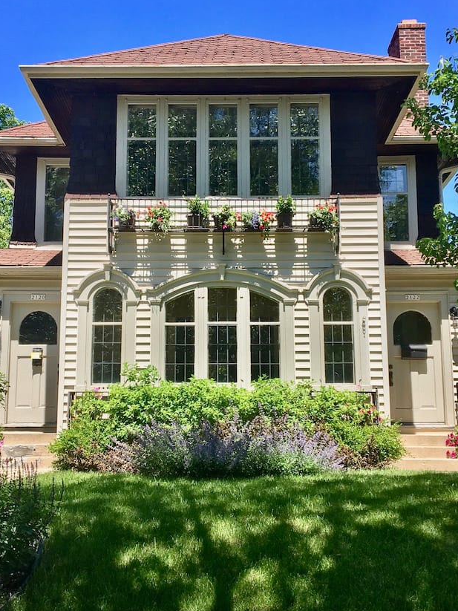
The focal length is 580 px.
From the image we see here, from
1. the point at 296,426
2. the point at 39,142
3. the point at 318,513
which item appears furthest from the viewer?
the point at 39,142

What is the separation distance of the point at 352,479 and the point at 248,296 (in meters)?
4.13

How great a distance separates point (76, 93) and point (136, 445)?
247 inches

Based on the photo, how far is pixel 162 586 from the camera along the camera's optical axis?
377 centimetres

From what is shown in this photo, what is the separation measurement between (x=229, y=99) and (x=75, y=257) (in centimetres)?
382

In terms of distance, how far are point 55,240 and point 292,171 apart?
5303 millimetres

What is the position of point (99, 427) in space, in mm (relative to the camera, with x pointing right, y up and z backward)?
(-1908, -1810, -8499)

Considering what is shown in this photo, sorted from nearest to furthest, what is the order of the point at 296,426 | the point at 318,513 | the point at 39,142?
the point at 318,513 < the point at 296,426 < the point at 39,142

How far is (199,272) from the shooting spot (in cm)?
968

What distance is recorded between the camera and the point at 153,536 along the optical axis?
445cm

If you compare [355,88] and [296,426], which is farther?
[355,88]

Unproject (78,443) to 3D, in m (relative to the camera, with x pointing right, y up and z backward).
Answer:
(-2.17, -1.99, -8.27)

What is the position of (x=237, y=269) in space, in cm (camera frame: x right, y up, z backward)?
(15, 59, -971)

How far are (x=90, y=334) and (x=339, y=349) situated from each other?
13.6ft

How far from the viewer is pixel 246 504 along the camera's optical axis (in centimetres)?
512

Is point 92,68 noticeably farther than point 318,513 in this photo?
Yes

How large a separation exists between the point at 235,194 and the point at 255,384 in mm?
3300

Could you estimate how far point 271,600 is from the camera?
3.61 m

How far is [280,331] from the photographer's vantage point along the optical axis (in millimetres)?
9639

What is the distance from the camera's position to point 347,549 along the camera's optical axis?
4.16 metres

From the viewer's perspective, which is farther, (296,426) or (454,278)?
(454,278)

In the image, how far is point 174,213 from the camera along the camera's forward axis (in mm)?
9802

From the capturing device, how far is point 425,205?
12.1m
